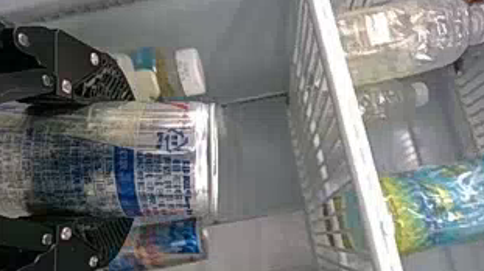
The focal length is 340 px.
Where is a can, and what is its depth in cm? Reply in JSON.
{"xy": [114, 159], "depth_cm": 13.8}
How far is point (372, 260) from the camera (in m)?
0.195
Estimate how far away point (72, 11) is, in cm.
30.1
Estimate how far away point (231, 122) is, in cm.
58.4
